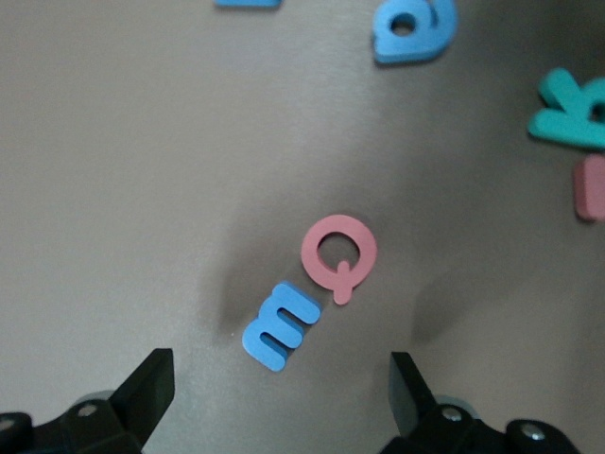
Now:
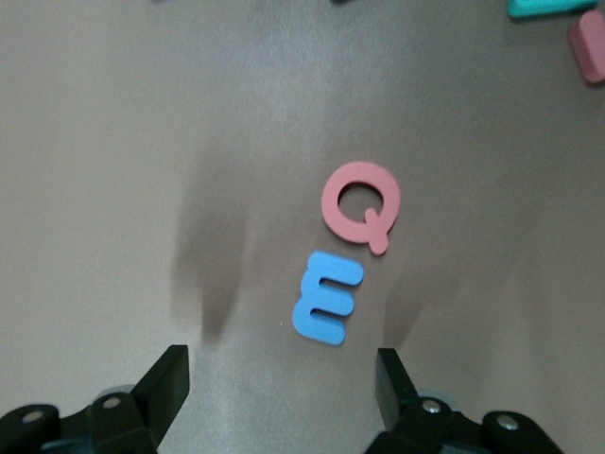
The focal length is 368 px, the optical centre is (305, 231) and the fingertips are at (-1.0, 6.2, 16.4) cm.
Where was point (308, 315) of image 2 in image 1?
[258, 336]
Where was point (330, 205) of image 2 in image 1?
[310, 246]
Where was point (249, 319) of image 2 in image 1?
[205, 319]
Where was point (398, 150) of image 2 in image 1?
[388, 217]
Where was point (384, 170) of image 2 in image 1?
[368, 231]
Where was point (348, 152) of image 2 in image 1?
[344, 203]
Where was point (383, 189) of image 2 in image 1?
[362, 248]
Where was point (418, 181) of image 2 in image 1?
[397, 249]
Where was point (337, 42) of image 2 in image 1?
[367, 101]
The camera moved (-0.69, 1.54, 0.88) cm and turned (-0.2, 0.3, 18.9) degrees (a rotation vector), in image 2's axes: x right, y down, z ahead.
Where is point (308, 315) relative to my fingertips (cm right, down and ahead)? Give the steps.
Match in image 1: (258, 336)
Lens distortion: small
Without the rotation = (258, 336) rotated by (0.2, -0.3, -18.9) degrees = (292, 345)
Shift in y = 345 − 315 = 30 px
Pixels from centre = 345 − 231 = 114 px
Depth = (focal length × move down − pixels from centre × move ahead) / shift = (368 × 1.54 − 114 × 0.88) / 30 = (566.72 − 100.32) / 30 = 466.4 / 30 = 15.5 cm
Right of the camera = (x − centre x) × depth / focal length = (308 − 305) × 15.5 / 368 = 0.1 cm
Down from the camera = (y − centre y) × depth / focal length = (315 − 231) × 15.5 / 368 = 3.5 cm
From the fingertips = (right, down, depth) − fingertips = (0.1, 3.5, 15.5) − (-1.0, 6.2, 16.4) = (1.1, -2.7, -0.9) cm
Would the fingertips close on that exact spot? no
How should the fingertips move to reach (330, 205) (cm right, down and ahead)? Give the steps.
Match in image 1: (310, 246)
Lens distortion: small
Without the rotation = (310, 246) rotated by (0.2, -0.3, -18.9) degrees = (312, 243)
Shift in y = 243 − 205 = 38 px
Pixels from centre = 243 − 231 = 12 px
Depth = (focal length × move down − pixels from centre × move ahead) / shift = (368 × 1.54 − 12 × 0.88) / 38 = (566.72 − 10.56) / 38 = 556.16 / 38 = 14.6 cm
Right of the camera = (x − centre x) × depth / focal length = (330 − 305) × 14.6 / 368 = 1.0 cm
Down from the camera = (y − centre y) × depth / focal length = (205 − 231) × 14.6 / 368 = -1.0 cm
From the fingertips = (right, down, depth) − fingertips = (1.0, -1.0, 14.6) − (-1.0, 6.2, 16.4) = (2.0, -7.2, -1.8) cm
Would the fingertips close on that exact spot? no
